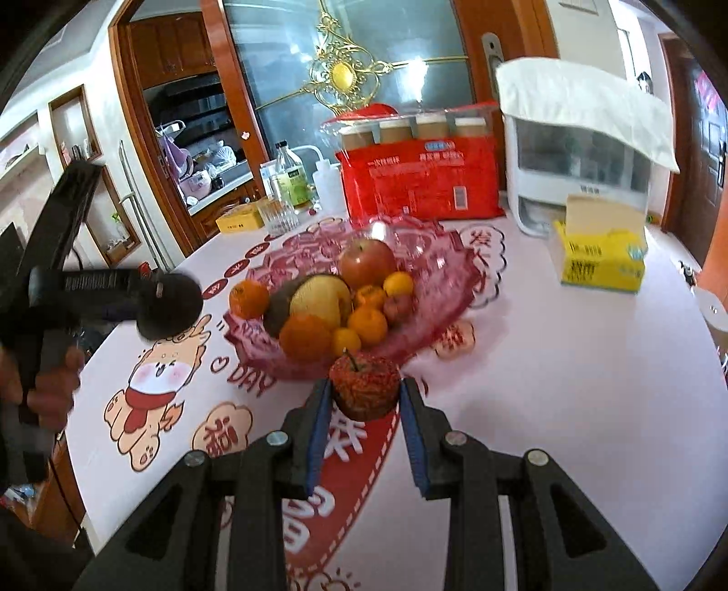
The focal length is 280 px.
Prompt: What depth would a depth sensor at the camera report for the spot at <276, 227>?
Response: 589 millimetres

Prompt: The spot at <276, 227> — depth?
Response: 590 millimetres

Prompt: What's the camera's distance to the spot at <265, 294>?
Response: 278 millimetres

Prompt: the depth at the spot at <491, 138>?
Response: 371 millimetres

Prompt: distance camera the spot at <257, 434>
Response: 240 millimetres

